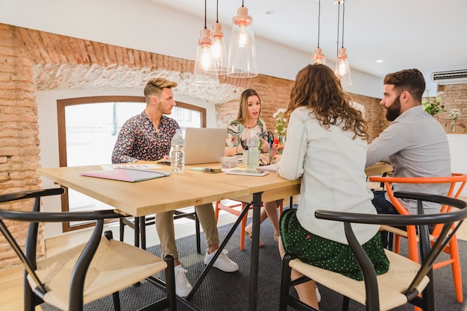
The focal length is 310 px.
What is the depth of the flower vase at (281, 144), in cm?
251.4
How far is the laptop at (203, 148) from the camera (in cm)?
192.5
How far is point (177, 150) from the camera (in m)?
1.740
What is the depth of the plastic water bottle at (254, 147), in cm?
180.7
